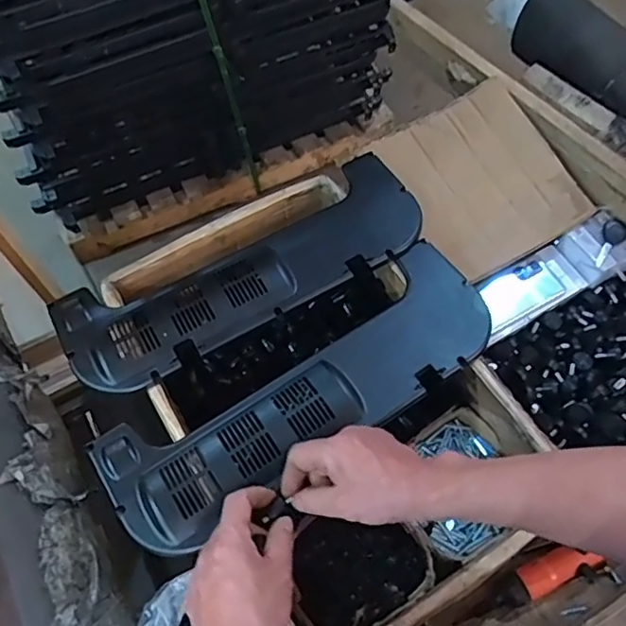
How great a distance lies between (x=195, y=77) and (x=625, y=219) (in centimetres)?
114.7

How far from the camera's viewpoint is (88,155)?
1769 mm

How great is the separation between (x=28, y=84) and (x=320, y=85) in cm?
90.1

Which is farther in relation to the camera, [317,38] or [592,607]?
[317,38]

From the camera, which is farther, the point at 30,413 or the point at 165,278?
the point at 165,278

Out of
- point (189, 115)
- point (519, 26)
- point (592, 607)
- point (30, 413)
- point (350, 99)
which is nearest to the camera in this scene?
point (30, 413)

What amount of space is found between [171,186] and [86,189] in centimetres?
26.1

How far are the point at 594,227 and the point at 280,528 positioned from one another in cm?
63.4

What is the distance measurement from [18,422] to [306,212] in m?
0.452

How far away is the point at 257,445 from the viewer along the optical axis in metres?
0.617

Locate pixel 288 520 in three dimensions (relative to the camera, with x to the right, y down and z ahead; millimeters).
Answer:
(-23, 199, 556)

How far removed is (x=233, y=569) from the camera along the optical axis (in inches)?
18.55

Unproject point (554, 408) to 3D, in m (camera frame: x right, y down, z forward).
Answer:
(0.316, 0.124, 0.760)

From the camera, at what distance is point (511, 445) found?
0.726m

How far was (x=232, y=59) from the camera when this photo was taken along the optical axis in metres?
1.445

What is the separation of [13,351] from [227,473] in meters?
0.343

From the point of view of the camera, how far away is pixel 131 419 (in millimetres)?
902

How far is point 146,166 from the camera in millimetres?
1851

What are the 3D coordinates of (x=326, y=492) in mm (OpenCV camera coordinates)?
(13, 167, 541)

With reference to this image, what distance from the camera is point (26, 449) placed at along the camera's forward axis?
0.635m

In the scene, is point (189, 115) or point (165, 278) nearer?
point (165, 278)

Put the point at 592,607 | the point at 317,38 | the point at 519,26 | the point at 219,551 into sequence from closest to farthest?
the point at 219,551, the point at 592,607, the point at 519,26, the point at 317,38

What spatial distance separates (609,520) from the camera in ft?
1.431
